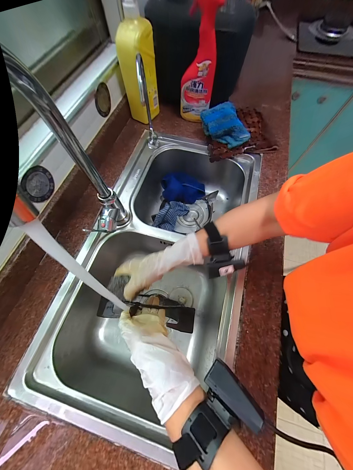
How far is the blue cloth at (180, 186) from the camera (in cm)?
63.9
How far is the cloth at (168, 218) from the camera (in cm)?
60.3
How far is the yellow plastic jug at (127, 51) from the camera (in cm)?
48.7
